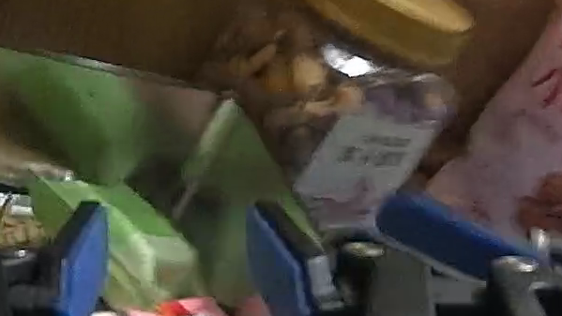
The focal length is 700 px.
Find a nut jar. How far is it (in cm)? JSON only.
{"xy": [340, 48], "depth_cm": 28.2}
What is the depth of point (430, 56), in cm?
28.7
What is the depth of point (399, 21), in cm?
27.7
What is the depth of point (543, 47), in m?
0.389
